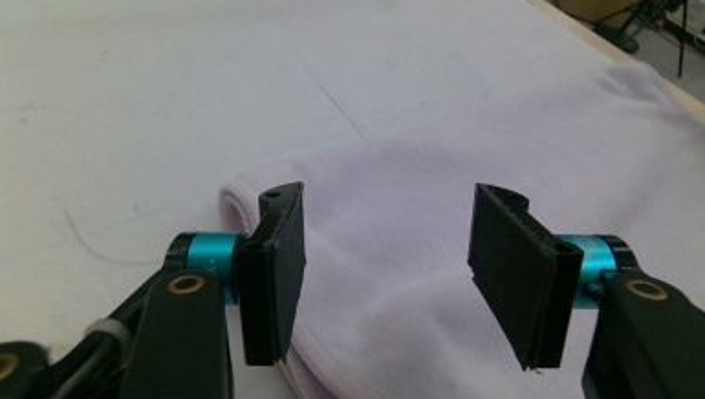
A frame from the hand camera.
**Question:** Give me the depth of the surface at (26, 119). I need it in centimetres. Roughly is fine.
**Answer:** 18 cm

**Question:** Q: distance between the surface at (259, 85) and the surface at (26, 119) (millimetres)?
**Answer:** 113 mm

